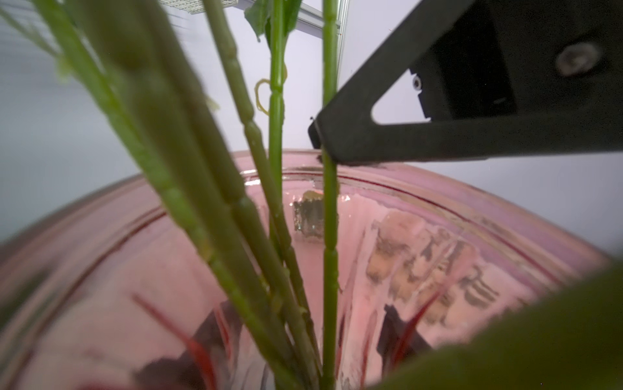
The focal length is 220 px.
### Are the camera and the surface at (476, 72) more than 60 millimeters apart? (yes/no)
yes

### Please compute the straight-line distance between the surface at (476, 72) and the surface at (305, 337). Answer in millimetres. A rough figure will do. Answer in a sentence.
As the crow flies, the surface at (476, 72) to the surface at (305, 337) is 114 millimeters.

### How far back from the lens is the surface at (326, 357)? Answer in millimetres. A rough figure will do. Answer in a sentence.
From the lens, the surface at (326, 357) is about 64 millimeters away.

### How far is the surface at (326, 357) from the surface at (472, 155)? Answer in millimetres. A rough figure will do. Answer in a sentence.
The direct distance between the surface at (326, 357) and the surface at (472, 155) works out to 74 millimeters.

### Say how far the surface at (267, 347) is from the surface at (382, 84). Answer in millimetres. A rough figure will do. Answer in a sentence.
distance from the surface at (267, 347) to the surface at (382, 84) is roughly 86 millimeters

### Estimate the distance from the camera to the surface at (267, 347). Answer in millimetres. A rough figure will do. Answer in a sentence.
In camera coordinates, the surface at (267, 347) has a depth of 67 millimeters.

